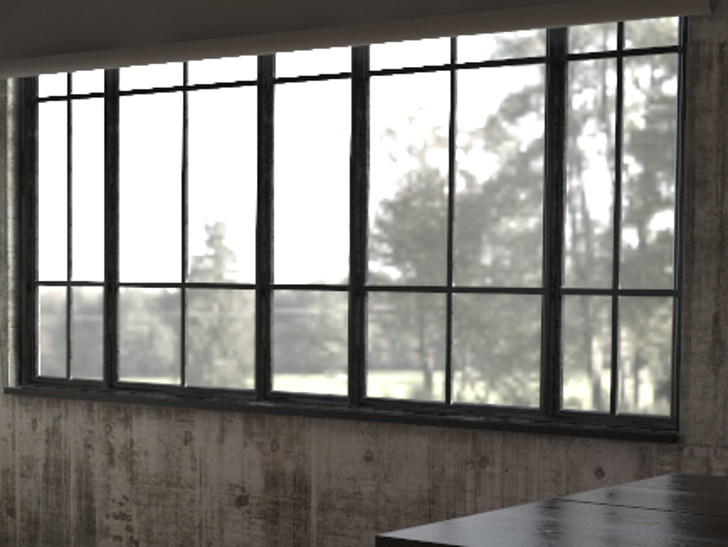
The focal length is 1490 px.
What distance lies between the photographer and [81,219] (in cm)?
859

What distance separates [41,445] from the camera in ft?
28.3

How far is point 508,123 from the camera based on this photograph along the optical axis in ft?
22.4

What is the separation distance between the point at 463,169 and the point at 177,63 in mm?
1945

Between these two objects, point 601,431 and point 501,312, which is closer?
point 601,431

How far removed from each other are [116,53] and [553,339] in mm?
2930

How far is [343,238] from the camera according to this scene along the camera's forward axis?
292 inches

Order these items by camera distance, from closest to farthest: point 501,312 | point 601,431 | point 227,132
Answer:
1. point 601,431
2. point 501,312
3. point 227,132

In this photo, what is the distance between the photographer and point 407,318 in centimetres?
717

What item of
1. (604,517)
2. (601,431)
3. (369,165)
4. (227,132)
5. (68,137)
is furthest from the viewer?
(68,137)

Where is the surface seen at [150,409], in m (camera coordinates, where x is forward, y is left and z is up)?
(8.09, 1.13, -0.73)

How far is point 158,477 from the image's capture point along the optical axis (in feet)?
26.4

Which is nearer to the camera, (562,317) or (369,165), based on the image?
(562,317)

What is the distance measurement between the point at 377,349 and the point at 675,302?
1633mm

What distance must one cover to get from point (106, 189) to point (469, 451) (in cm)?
278

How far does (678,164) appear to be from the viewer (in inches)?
247

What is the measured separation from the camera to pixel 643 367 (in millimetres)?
6370

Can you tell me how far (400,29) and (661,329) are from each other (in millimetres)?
1835

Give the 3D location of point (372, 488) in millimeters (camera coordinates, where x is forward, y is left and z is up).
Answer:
(7153, -40, -1033)

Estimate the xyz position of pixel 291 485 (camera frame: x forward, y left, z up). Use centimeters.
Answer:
(747, 36, -106)

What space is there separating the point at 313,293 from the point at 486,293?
1045mm

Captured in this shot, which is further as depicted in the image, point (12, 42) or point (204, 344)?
point (12, 42)

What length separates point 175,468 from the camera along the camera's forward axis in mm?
7968
